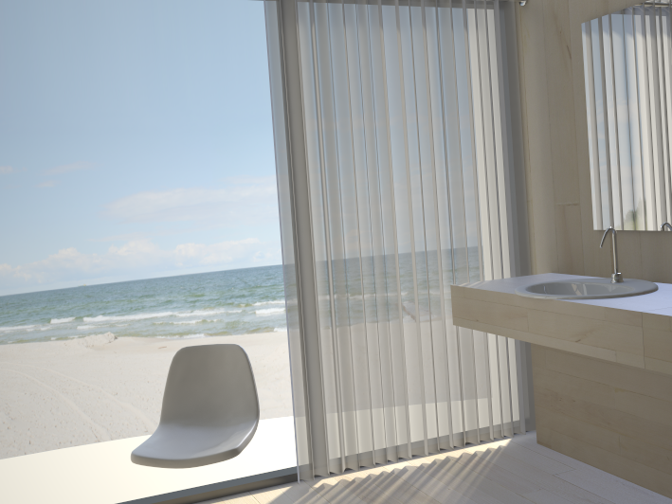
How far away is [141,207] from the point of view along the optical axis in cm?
1335

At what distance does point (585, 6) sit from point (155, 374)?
1121 cm

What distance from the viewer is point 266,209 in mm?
13710

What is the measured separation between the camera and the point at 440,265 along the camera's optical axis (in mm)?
3694

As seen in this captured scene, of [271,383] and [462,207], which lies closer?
[462,207]

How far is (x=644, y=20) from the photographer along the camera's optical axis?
3.08 meters

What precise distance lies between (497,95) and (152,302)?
34.2 feet

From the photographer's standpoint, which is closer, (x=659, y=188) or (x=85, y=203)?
(x=659, y=188)

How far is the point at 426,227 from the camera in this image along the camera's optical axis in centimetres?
372

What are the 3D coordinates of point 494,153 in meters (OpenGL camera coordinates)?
(0.72, 0.45, -3.77)

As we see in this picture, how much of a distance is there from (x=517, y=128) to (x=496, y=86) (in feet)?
0.71

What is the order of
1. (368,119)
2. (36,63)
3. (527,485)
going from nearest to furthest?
1. (527,485)
2. (368,119)
3. (36,63)

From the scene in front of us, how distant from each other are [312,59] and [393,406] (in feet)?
4.96

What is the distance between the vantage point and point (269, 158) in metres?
13.7

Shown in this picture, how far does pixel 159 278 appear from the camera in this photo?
44.2 ft

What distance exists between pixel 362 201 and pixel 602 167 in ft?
3.32

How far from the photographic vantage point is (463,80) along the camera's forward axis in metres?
3.73

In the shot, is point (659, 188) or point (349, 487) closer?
point (659, 188)

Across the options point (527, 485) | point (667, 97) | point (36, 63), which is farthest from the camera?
point (36, 63)

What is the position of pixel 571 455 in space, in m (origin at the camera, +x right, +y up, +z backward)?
(1.02, -0.88, -3.60)

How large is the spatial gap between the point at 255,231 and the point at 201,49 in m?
3.02

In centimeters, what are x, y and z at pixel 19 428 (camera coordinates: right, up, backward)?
(-469, -262, -1295)

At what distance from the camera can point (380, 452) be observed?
12.0 feet
